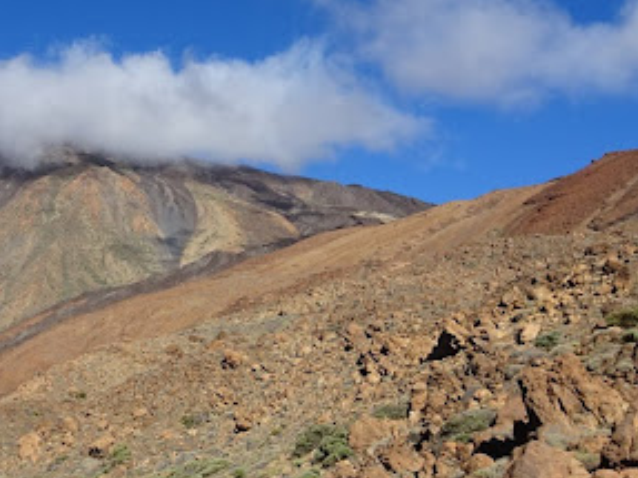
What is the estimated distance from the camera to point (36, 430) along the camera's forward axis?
22.7m

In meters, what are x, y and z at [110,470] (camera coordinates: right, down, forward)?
(-4.53, 5.01, 16.94)

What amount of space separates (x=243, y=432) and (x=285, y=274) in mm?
26577

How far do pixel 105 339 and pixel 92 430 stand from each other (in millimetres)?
17697

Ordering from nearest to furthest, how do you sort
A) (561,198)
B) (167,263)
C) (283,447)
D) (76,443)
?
(283,447) → (76,443) → (561,198) → (167,263)

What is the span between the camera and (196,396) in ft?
67.7

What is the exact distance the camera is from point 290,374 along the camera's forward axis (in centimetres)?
1891

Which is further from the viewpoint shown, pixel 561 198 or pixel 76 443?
pixel 561 198

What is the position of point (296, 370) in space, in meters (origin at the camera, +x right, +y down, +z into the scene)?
(-0.56, 3.11, 19.02)

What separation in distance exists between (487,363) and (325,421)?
2.94 m

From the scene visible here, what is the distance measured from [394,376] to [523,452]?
7.50 metres

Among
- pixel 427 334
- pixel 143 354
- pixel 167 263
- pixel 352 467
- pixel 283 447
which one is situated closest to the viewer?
pixel 352 467

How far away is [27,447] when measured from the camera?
2038 centimetres

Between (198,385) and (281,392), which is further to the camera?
(198,385)

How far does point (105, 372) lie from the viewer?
2933 cm

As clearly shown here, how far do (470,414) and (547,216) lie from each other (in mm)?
25714

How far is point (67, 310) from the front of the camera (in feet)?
180

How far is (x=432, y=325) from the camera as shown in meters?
18.2

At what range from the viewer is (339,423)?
1330 centimetres

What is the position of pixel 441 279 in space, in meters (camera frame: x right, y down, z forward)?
(3.63, 1.24, 24.96)

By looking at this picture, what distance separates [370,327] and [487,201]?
1039 inches

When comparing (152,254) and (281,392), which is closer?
(281,392)

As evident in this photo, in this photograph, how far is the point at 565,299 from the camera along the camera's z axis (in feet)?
49.2
